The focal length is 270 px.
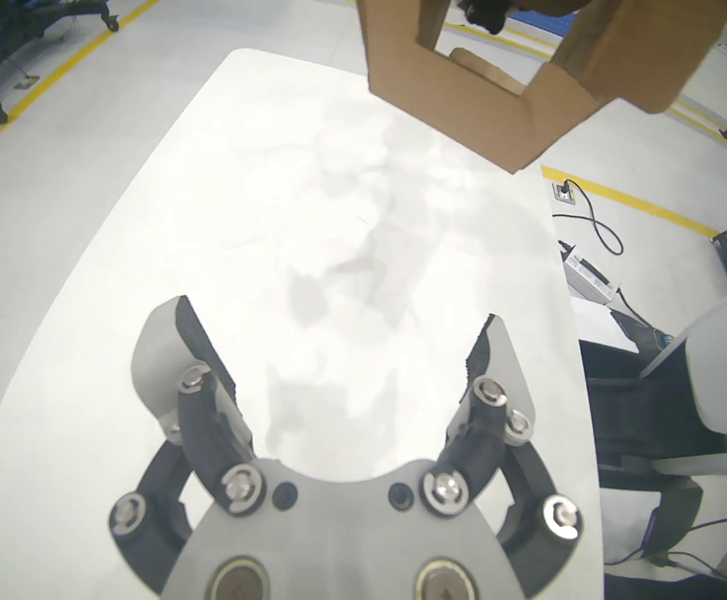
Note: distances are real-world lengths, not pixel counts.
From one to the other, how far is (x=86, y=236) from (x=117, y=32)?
1688mm

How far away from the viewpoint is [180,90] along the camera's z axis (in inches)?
52.41

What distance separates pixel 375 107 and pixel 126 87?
166.4 cm

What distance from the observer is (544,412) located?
0.293 meters

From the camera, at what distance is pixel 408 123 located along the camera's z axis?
45.9 centimetres

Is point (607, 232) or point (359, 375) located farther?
point (607, 232)

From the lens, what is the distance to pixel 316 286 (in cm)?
30.8

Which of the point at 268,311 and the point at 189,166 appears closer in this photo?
the point at 268,311

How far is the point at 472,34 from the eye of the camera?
207.8 cm

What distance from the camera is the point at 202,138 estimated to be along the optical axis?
1.216 ft

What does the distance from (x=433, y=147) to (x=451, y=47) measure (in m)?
2.330

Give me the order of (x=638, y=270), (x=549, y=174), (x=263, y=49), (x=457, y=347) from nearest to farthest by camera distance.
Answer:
1. (x=457, y=347)
2. (x=638, y=270)
3. (x=549, y=174)
4. (x=263, y=49)

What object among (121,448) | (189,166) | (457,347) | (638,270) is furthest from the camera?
(638,270)

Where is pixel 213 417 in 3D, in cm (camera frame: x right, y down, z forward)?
(-3.5, 2.9, 7.0)

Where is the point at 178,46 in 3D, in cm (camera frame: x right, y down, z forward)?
(-102.2, -156.2, 150.2)

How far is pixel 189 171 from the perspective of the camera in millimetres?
344

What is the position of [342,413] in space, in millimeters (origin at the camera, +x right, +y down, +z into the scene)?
(-5, 103, 258)

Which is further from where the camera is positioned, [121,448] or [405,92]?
[121,448]

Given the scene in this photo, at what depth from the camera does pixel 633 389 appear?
1.866ft

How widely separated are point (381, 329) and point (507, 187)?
34.5 cm

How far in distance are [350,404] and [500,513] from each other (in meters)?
0.175

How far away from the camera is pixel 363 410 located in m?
0.262

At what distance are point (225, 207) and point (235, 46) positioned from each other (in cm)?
197.9
